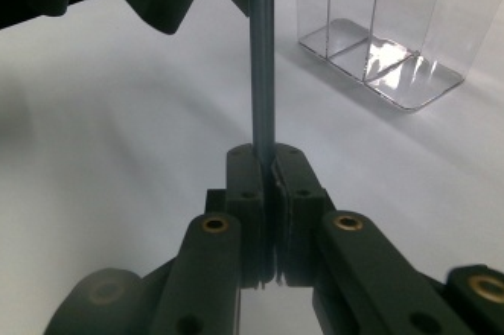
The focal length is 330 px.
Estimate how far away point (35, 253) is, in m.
0.200
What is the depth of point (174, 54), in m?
0.323
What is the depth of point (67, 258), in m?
0.194
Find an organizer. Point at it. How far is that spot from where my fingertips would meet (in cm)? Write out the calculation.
Where the fingertips would meet: pixel (260, 170), depth ≈ 11.2 cm
Organizer: pixel (395, 25), depth ≈ 19.6 cm
Ahead = object depth - fingertip depth = 19.6 - 11.2 = 8.4 cm
Right of the fingertips ≈ 8.7 cm
Down from the fingertips ≈ -8.2 cm
Total distance = √(ahead² + right² + down²) = √(8.4² + 8.7² + (-8.2)²) = 14.6 cm
